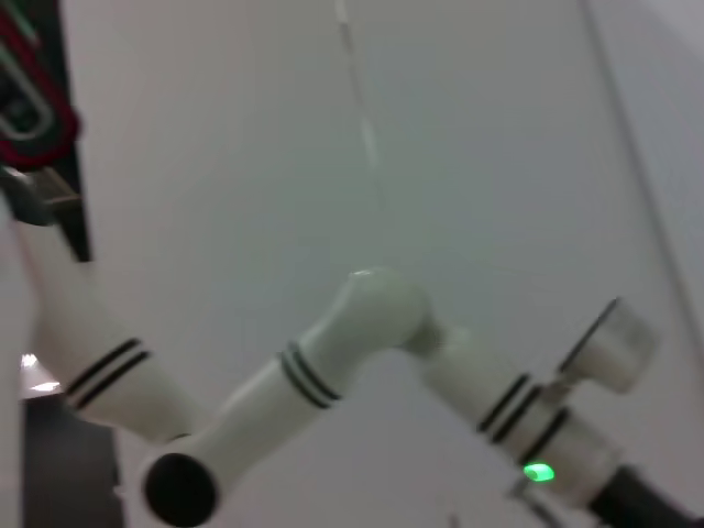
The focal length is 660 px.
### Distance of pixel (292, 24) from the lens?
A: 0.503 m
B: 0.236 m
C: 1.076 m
C

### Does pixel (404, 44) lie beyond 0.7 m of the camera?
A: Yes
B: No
A

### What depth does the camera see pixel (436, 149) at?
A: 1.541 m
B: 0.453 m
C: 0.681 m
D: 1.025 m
D

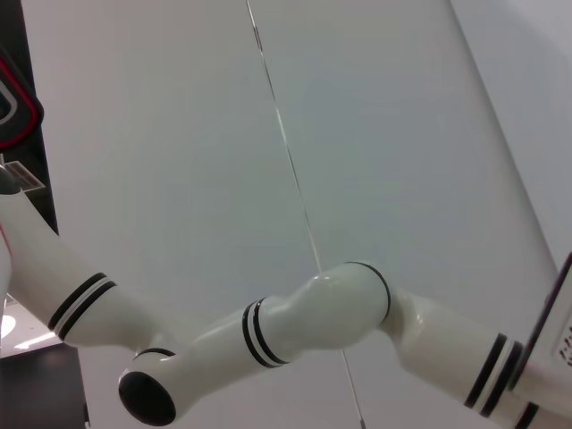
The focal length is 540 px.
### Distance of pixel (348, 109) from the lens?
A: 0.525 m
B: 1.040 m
B

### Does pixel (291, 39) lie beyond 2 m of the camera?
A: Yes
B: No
B

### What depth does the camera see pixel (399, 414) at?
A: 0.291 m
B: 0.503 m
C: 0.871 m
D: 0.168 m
C

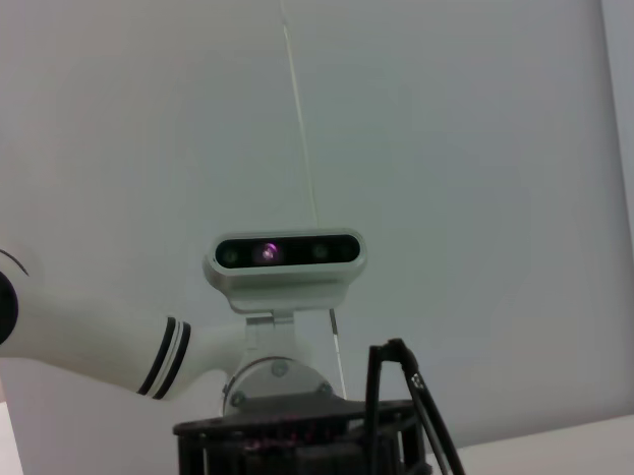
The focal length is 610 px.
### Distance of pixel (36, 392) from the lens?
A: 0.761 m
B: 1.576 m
A

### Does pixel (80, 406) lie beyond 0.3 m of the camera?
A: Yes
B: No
A

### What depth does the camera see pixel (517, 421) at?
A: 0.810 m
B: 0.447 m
A

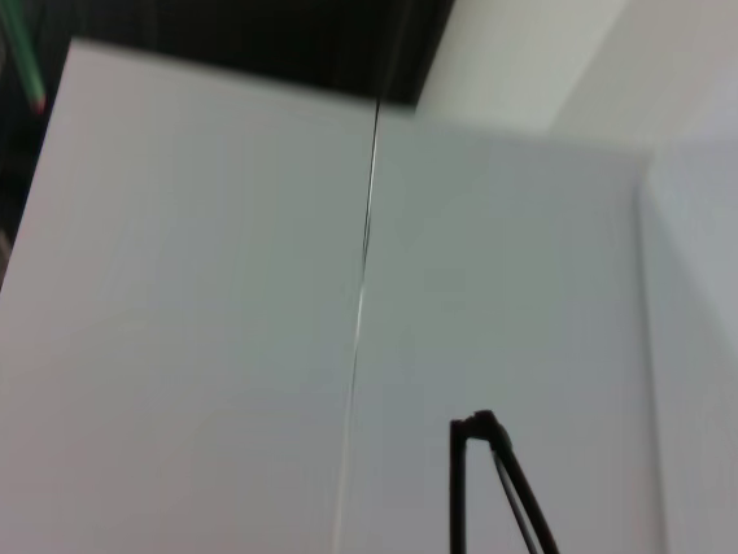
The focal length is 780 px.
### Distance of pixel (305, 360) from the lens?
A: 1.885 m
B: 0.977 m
B

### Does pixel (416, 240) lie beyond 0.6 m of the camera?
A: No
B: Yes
B

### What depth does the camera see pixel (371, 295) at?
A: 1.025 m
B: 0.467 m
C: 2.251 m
A

